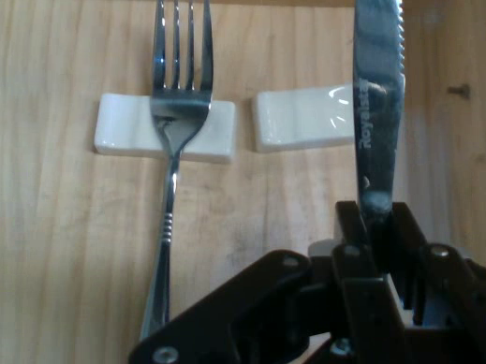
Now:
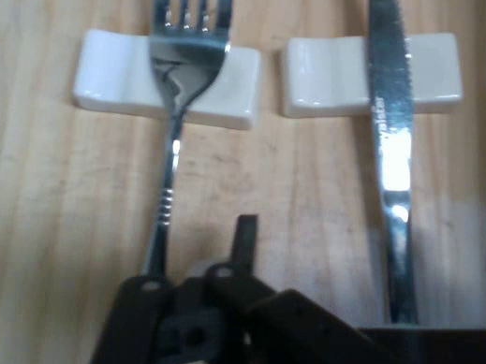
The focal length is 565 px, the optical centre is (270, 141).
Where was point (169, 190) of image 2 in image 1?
[170, 214]
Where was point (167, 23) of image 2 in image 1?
[163, 87]
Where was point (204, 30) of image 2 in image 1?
[192, 89]
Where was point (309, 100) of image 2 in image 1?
[275, 139]
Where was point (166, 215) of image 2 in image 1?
[168, 234]
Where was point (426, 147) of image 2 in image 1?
hidden
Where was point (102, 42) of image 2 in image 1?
[114, 102]
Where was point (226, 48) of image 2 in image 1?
[209, 104]
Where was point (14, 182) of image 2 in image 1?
[50, 214]
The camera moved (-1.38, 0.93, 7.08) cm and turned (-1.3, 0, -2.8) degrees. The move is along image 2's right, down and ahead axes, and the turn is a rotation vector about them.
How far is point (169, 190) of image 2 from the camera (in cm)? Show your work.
In image 1: (170, 214)
Lens distortion: small
With the camera's turn undone = (170, 214) rotated by (1.3, 0, 2.8) degrees = (167, 196)
Shift in y = 196 - 190 = 6 px, too small to triangulate
Depth ≈ 23.6 cm
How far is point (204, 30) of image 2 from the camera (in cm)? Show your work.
In image 1: (192, 89)
Lens distortion: small
With the camera's turn undone = (192, 89) rotated by (1.3, 0, 2.8) degrees = (195, 72)
Shift in y = 72 - 30 = 42 px
Pixels from centre = 72 - 141 = -69 px
Depth = (focal length × move down - pixels from centre × move ahead) / shift = (565 × 0.93 - (-69) × 7.08) / 42 = (525.45 - (-488.52)) / 42 = 1013.97 / 42 = 24.1 cm
